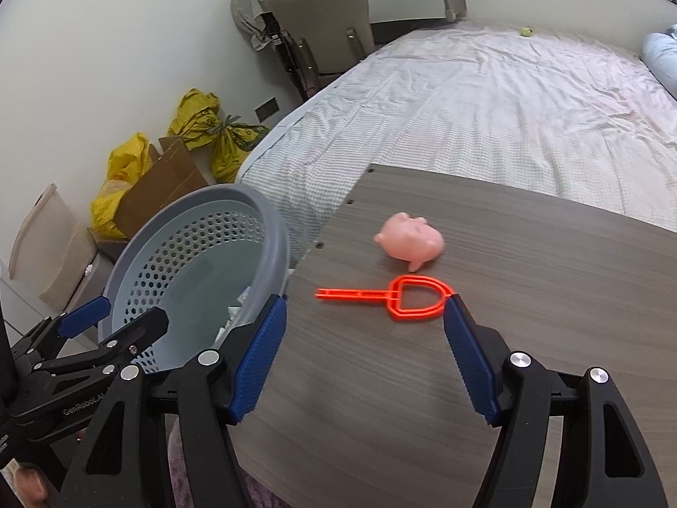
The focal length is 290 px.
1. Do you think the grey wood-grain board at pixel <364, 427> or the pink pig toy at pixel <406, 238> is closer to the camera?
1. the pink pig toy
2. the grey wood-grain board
2
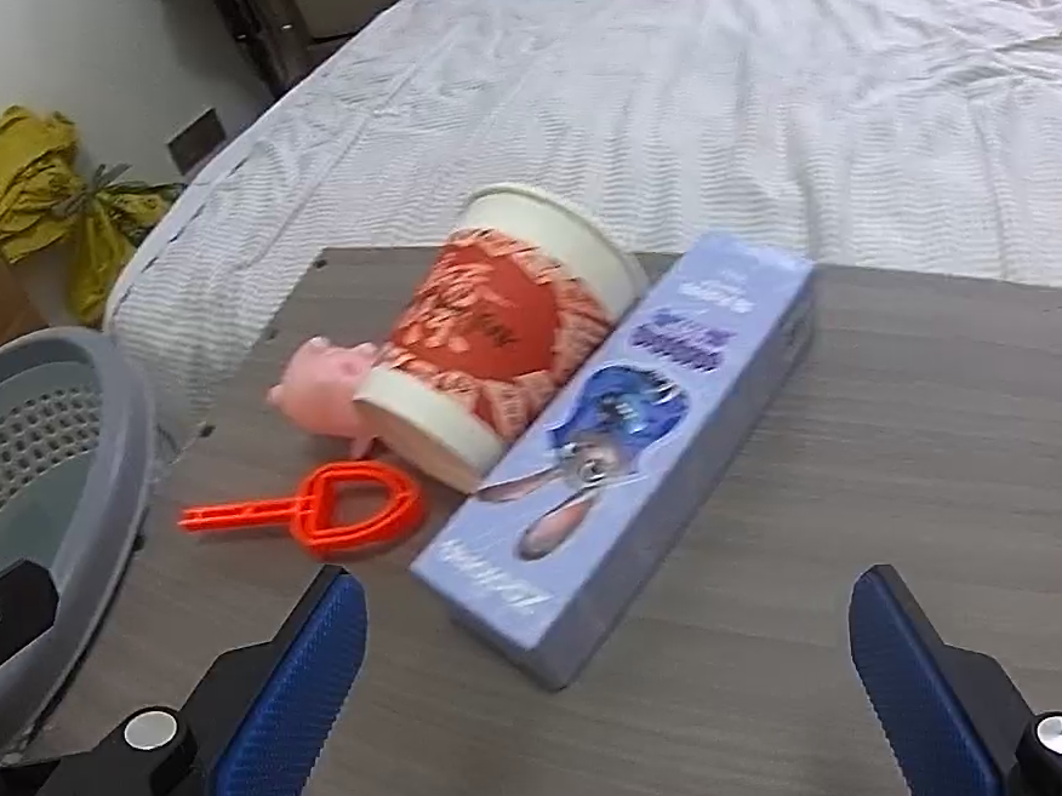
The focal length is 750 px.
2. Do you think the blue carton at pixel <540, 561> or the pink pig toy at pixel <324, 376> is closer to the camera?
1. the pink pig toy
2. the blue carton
2
